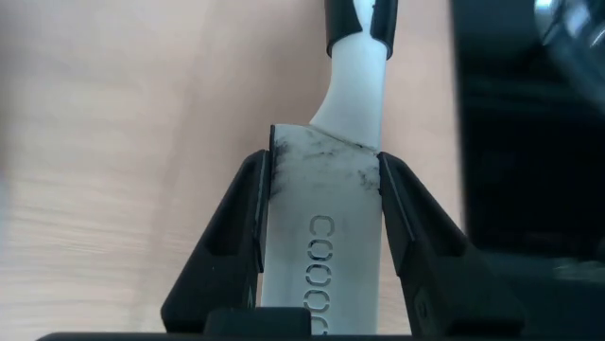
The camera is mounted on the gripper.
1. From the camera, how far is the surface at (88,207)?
I'd estimate 18.2 cm.
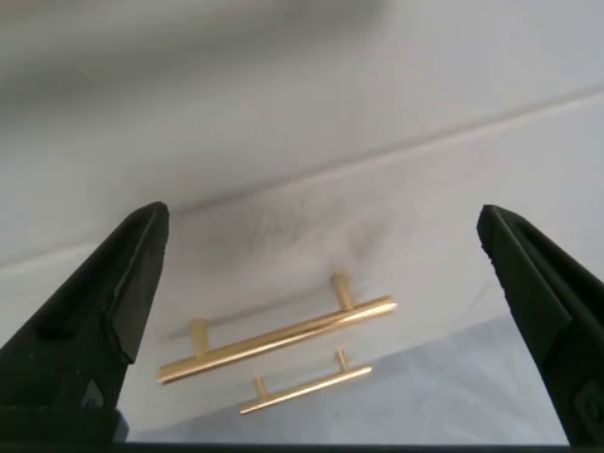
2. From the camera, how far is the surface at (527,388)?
I'd estimate 58.0 cm.
